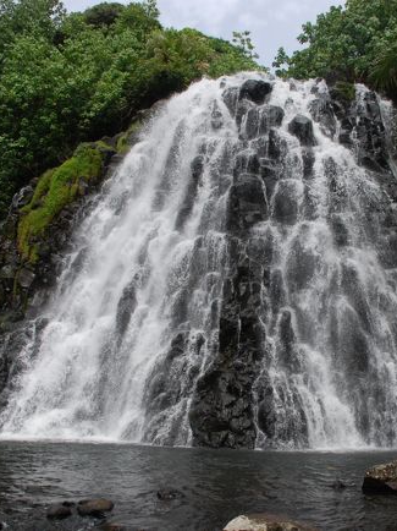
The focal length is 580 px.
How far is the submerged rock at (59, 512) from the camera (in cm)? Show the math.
Edge pixels: (45, 515), (74, 507)
Real size ≈ 37.4 cm
Size in pixels = √((74 - 45)² + (515 - 507)²) = 30 px
Depth = focal length × real size / size in pixels = 580 × 37.4 / 30 = 723.1 cm
